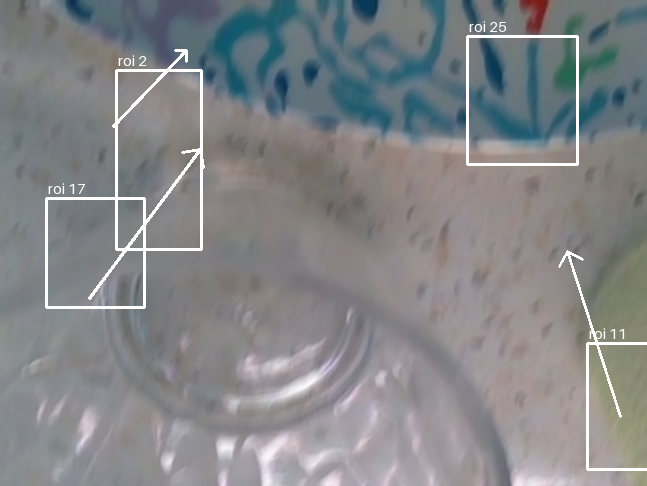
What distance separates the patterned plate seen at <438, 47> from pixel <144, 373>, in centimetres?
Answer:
9.3 cm
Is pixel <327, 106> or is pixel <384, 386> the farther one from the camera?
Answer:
pixel <384, 386>
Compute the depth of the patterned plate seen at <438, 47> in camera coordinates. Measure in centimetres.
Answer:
12.1 cm
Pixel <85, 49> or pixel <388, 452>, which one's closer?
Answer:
pixel <85, 49>
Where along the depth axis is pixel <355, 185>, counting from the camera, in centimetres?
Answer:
14.7 cm
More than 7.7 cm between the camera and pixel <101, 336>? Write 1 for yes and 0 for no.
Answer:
1
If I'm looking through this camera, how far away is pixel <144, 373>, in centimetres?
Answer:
15.8 cm
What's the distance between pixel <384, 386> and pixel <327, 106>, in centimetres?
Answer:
7.1 cm
